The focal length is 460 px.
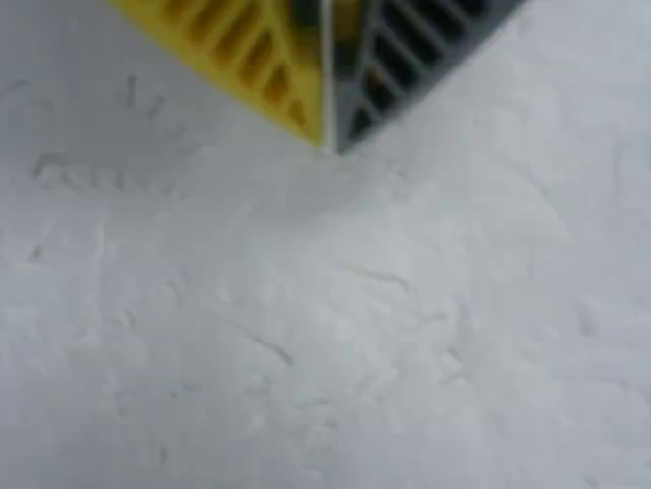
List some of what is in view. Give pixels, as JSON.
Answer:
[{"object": "open mat", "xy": [305, 357]}]

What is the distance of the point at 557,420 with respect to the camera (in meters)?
0.14
